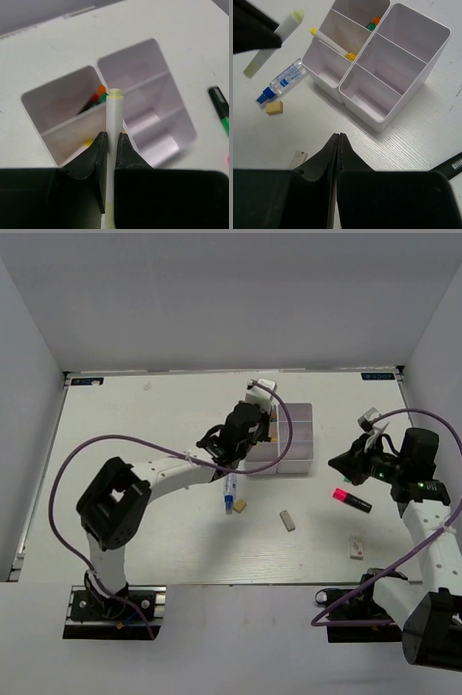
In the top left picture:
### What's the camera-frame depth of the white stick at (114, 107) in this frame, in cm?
roughly 14.9 centimetres

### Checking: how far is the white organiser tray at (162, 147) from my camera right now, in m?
roughly 0.331 metres

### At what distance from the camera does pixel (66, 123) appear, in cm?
roughly 22.7 centimetres

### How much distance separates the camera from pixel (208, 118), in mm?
roughly 360 millimetres

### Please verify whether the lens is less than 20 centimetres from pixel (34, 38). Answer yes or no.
no

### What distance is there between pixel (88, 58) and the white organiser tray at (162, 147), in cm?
roughly 24.2 centimetres

